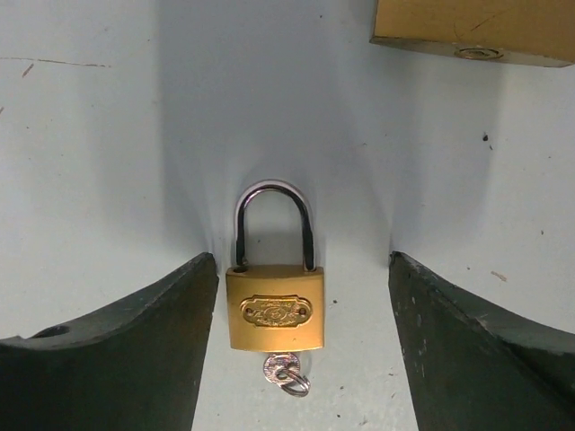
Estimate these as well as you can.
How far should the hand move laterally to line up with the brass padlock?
1.0 centimeters left.
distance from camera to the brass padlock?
Roughly 14.1 centimeters.
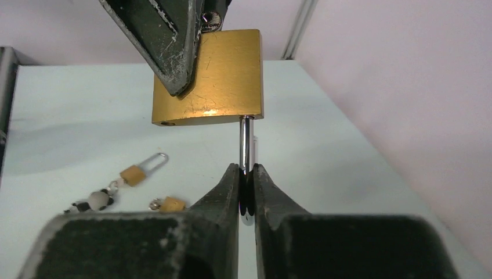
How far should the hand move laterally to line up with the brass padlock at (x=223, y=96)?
1.3 centimeters left.
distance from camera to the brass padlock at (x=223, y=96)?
Roughly 13.4 centimeters.
